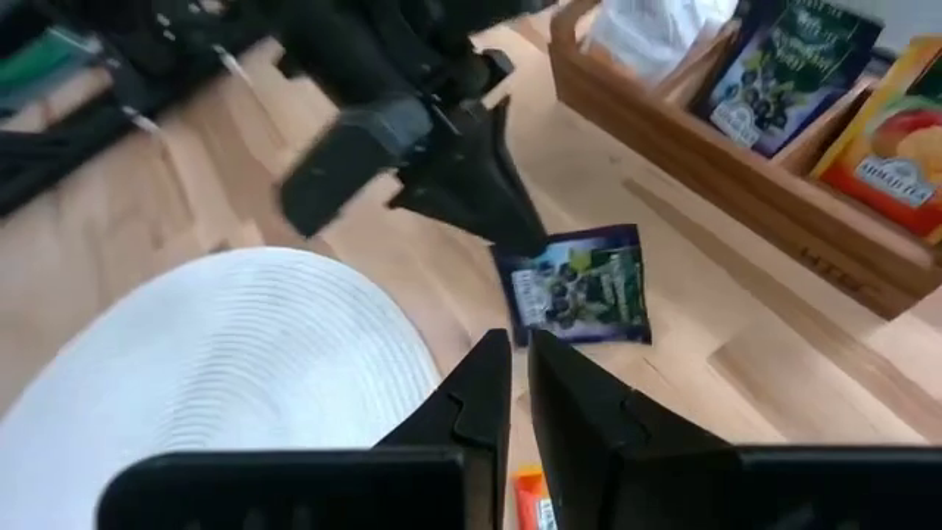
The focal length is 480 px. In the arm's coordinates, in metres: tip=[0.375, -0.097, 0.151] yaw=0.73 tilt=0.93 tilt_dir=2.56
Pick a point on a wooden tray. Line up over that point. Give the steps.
Wooden tray: at (875, 259)
Where the gripper would land: (602, 452)
Offset right in the picture ≈ 0.131 m
Offset up in the picture ≈ 0.069 m
Picture right, in the arm's axes = (cos(yaw), sin(yaw)) = (cos(0.73), sin(0.73)) = (0.745, 0.667)
Picture up, in the arm's axes = (-sin(yaw), cos(yaw)) = (-0.667, 0.745)
Move = offset right × picture right + offset up × picture up = 0.131 × (0.745, 0.667) + 0.069 × (-0.667, 0.745) = (0.052, 0.139) m
New position = tip + move = (0.375, -0.097) + (0.052, 0.139) = (0.427, 0.042) m
Distance to move = √(0.052² + 0.139²) = 0.148 m
Lined up already (within 0.02 m)? 0.148 ≥ 0.02, so no
